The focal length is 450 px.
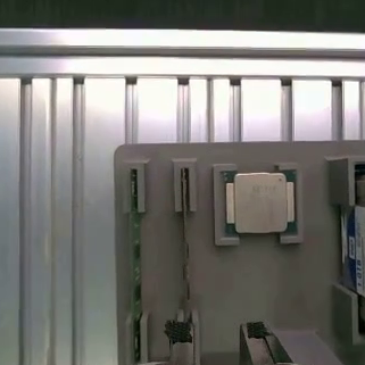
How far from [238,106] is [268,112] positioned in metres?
0.024

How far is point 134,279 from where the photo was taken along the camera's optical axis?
316 mm

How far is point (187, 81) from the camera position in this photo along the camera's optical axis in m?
0.345

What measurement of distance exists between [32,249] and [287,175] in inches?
7.80

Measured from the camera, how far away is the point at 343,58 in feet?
1.136

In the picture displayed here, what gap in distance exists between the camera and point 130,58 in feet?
1.123

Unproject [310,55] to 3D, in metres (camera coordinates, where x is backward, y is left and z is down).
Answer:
(-0.346, -0.101, -0.100)

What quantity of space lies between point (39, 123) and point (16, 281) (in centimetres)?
12.0

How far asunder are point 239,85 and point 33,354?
0.256 meters

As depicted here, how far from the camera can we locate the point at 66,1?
3.867 feet

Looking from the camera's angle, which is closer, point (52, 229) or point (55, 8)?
point (52, 229)

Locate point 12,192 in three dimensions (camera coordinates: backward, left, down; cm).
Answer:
(-34.0, 12.8, 0.7)

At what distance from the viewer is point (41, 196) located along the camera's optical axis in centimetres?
34.1

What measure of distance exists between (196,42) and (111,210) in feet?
0.470

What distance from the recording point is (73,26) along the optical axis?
1179 millimetres

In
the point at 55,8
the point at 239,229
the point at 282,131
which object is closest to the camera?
the point at 239,229

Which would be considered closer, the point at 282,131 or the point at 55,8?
the point at 282,131

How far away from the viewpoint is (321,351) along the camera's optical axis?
300 mm

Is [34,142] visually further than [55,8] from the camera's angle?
No

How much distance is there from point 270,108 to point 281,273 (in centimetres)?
12.5

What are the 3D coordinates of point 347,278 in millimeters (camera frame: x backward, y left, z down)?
(-320, -119, 69)

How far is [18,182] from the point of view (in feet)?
1.116

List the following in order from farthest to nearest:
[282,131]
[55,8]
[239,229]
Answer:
[55,8]
[282,131]
[239,229]
